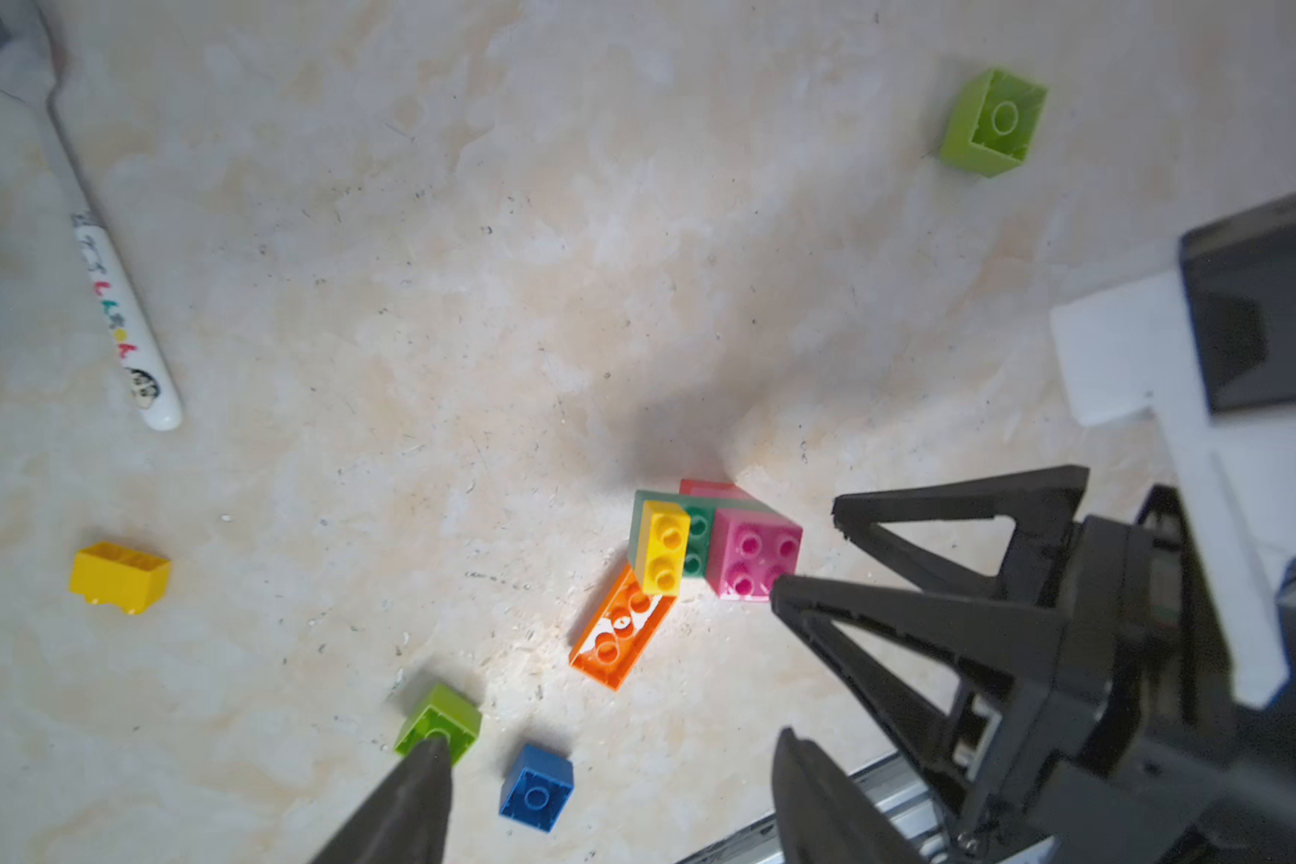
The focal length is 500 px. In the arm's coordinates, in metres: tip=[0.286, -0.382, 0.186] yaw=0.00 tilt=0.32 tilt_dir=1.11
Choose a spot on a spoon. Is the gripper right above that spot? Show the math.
Spoon: at (102, 270)
Going straight down, the gripper lands at: (553, 511)
Gap right in the picture ≈ -0.191 m
Gap up in the picture ≈ 0.109 m
Picture right, in the arm's axes = (cos(yaw), sin(yaw)) = (cos(0.00), sin(0.00)) = (1.000, 0.000)
Picture up, in the arm's axes = (-sin(yaw), cos(yaw)) = (0.000, 1.000)
Move = gap right × picture right + gap up × picture up = -0.191 × (1.000, 0.000) + 0.109 × (0.000, 1.000) = (-0.191, 0.109) m
Goal = tip + move = (0.286, -0.382) + (-0.191, 0.109) = (0.095, -0.273) m
Length of the move = √((-0.191)² + 0.109²) = 0.220 m
Lined up (within 0.02 m)? 0.220 ≥ 0.02, so no
